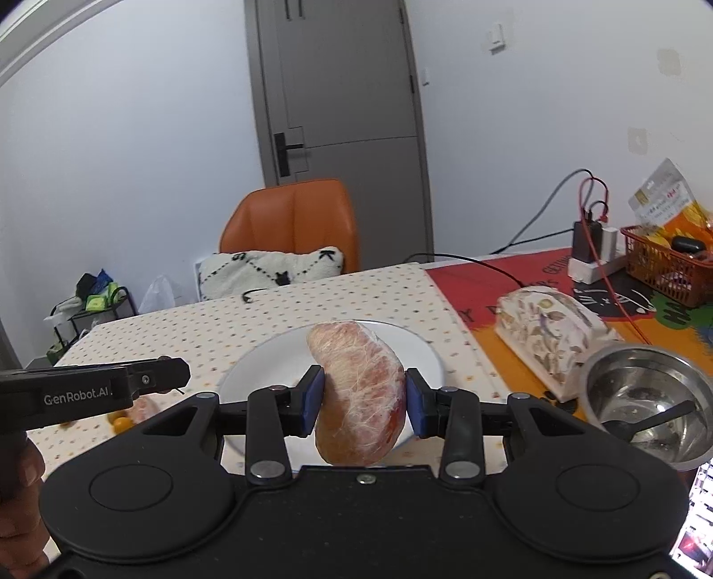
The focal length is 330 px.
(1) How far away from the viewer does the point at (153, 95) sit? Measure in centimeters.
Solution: Around 130cm.
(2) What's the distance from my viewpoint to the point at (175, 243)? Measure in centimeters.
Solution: Close to 163cm.
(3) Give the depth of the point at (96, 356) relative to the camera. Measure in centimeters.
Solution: 42cm from the camera.
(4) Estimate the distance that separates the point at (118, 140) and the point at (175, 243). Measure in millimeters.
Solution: Roughly 731mm in a straight line.
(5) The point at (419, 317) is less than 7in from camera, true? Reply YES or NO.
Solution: NO
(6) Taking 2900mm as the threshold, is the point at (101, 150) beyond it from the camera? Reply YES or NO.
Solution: NO
